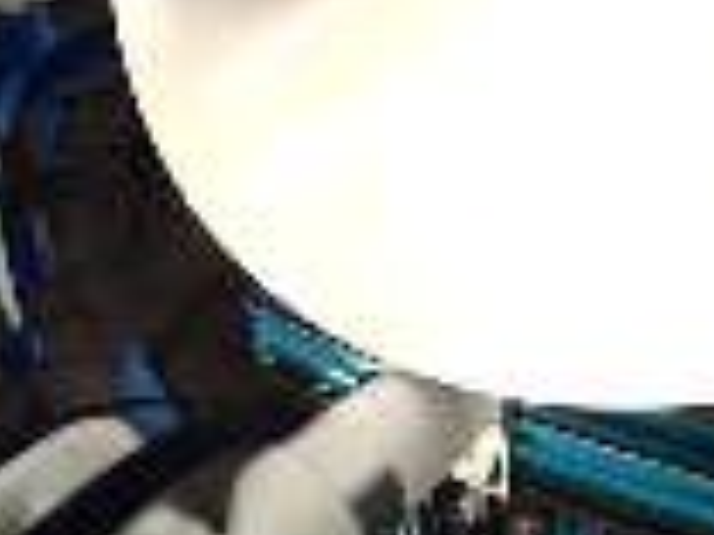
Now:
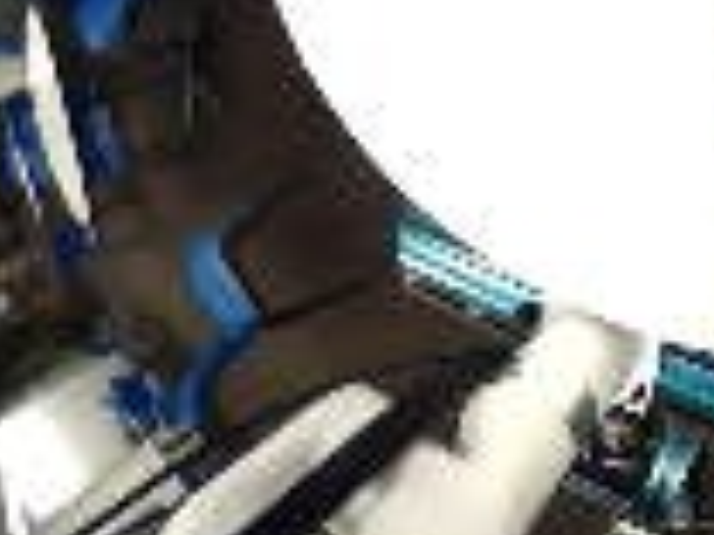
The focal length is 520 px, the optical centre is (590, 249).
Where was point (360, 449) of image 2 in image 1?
[86, 510]
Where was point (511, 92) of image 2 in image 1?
[300, 117]
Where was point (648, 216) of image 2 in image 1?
[439, 235]
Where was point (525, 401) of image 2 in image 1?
[304, 469]
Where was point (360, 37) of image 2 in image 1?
[184, 87]
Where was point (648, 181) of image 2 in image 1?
[432, 192]
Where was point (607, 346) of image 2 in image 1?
[438, 412]
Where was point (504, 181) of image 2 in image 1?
[304, 221]
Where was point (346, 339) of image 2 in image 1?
hidden
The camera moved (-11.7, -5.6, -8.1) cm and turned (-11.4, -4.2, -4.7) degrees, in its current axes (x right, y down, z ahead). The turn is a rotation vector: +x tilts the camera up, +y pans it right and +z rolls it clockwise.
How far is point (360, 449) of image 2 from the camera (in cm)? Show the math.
In image 1: (86, 510)
Lens distortion: too large to triangulate
Depth by eye ≈ 31.4 cm
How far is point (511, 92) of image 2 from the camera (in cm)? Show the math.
In image 1: (300, 117)
Lens distortion: too large to triangulate
Depth by eye ≈ 42.6 cm
